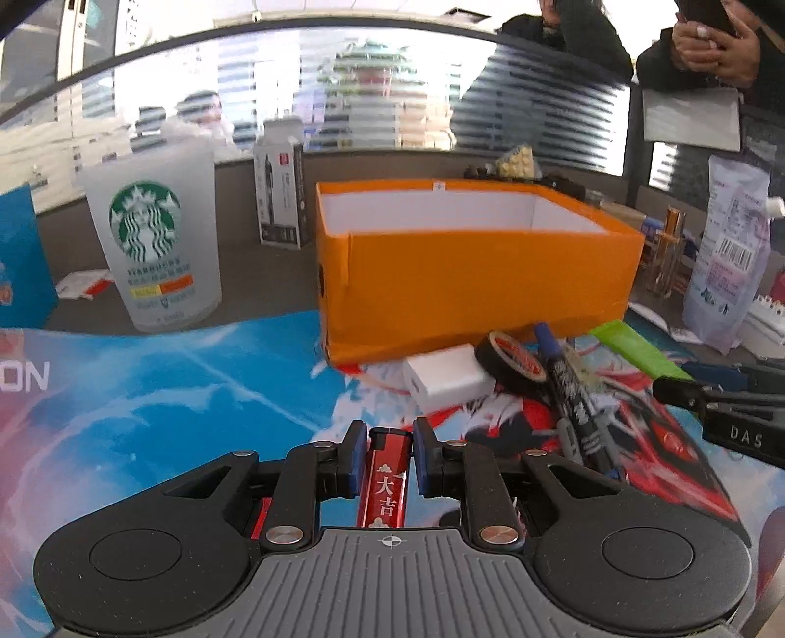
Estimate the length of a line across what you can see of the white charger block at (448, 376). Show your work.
Physical size ≈ 4.0 cm
Endpoints: (441, 350), (456, 405)
Size in the image = √((456 - 441)² + (405 - 350)²) = 57 px
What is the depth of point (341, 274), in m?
0.237
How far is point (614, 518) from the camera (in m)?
0.057
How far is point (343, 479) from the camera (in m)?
0.091
